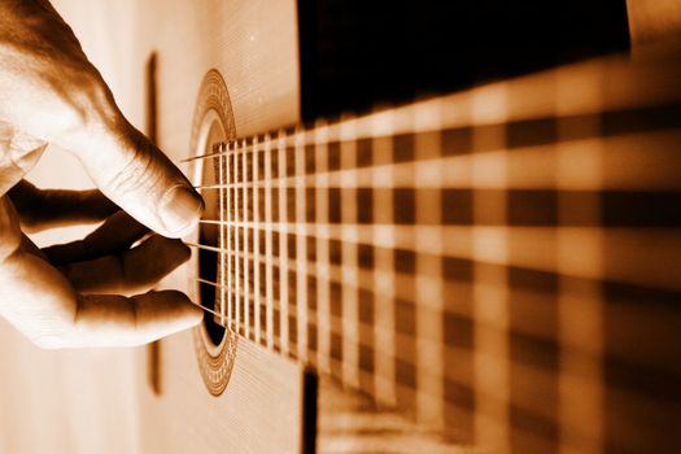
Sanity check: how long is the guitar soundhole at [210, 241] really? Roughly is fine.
112 millimetres.
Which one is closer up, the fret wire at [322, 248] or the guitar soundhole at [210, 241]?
The fret wire.
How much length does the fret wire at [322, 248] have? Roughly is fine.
59 millimetres.
